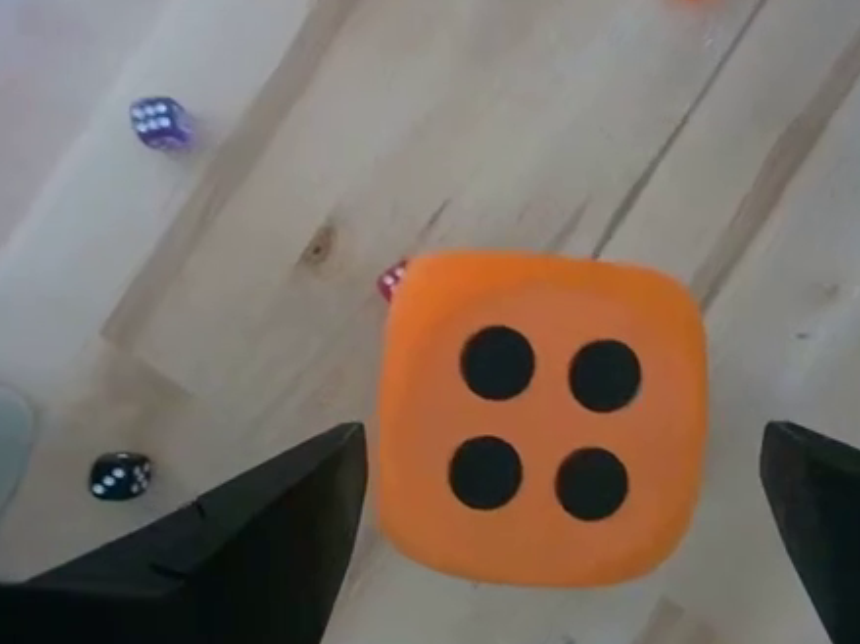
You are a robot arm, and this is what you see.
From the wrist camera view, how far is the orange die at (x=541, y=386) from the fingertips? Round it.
around 4 centimetres
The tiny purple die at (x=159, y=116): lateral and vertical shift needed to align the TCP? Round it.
left: 13 centimetres, up: 5 centimetres
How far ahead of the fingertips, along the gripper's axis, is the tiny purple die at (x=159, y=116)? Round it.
around 12 centimetres
